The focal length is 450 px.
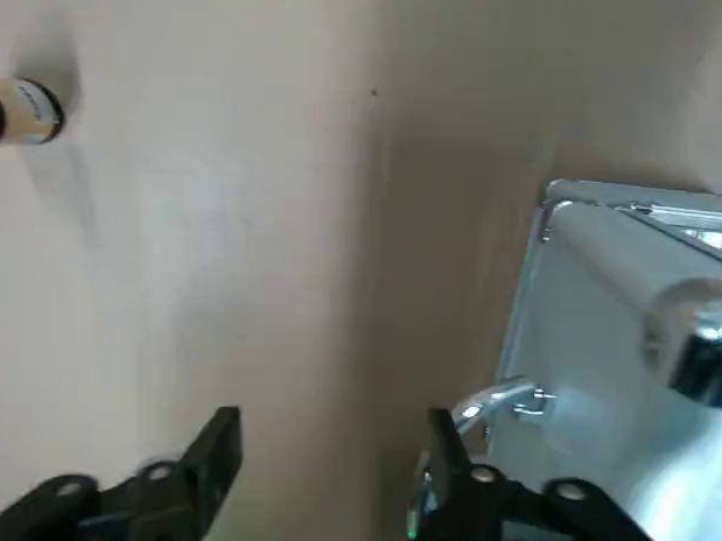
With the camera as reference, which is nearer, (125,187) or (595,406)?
(595,406)

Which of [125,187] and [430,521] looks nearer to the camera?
[430,521]

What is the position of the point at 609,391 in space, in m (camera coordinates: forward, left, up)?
(0.156, -0.086, -0.042)

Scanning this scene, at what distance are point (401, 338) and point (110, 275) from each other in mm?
255

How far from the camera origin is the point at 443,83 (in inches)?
13.05

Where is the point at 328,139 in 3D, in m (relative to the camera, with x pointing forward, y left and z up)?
(0.344, 0.025, 0.099)

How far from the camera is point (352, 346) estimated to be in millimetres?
403

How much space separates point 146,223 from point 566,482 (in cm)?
35.5

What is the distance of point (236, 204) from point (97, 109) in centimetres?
12.1

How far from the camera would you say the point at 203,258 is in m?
0.38

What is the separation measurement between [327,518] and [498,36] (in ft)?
1.54

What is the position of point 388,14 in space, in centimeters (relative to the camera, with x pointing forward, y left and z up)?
(31.7, -2.0, 17.9)

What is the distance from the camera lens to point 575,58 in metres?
0.33

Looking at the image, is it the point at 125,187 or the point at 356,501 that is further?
the point at 356,501

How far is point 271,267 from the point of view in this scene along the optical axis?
14.87 inches

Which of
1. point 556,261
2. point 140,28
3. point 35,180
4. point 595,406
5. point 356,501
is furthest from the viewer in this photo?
point 356,501

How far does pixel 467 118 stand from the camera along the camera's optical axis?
340mm

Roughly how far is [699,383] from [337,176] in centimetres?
27.8

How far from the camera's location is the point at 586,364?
17.4 centimetres

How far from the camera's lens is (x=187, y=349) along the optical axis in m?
0.40

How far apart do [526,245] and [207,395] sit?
1.034ft

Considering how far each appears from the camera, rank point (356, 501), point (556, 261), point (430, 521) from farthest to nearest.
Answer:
1. point (356, 501)
2. point (556, 261)
3. point (430, 521)

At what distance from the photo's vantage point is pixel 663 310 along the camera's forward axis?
12.8 centimetres
